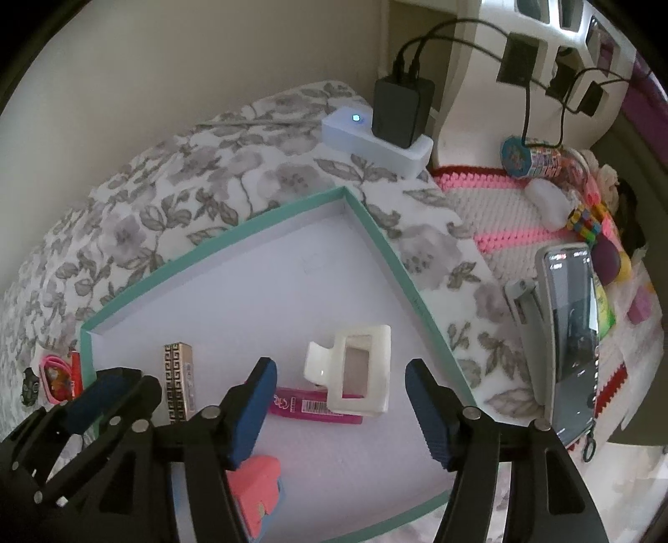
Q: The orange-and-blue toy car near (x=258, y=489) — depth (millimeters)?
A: 94 mm or so.
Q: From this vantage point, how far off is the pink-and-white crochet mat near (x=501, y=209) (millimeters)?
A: Looks like 232 mm.
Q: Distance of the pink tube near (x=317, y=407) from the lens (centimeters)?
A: Roughly 14.8 cm.
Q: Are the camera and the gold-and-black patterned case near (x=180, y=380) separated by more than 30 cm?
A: No
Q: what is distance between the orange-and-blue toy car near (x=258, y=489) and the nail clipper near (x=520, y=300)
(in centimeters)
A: Approximately 23.4 cm.
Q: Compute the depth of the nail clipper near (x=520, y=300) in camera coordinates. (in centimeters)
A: 18.4 cm or so.
